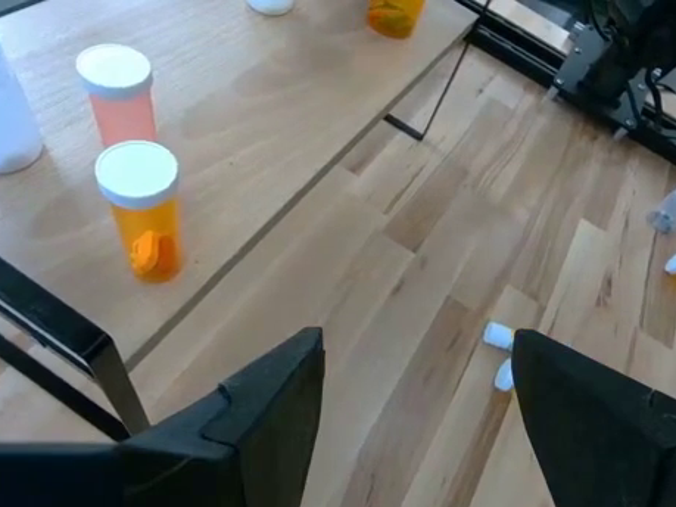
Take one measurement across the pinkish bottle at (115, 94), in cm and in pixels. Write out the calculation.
True size ≈ 2.3 cm
Edges: (90, 97), (150, 90)
Size in pixels = √((150 − 90)² + (97 − 90)²) = 60 px
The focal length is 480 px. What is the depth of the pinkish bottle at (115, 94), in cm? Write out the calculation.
Distance from the camera = focal length × true size / size in pixels = 480 × 2.3 / 60 = 18.4 cm
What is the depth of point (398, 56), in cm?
34.5
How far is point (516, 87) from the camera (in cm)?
63.9
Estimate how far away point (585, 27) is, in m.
0.72
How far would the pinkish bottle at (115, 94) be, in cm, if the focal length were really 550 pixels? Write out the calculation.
Distance from the camera = focal length × true size / size in pixels = 550 × 2.3 / 60 = 21.1 cm
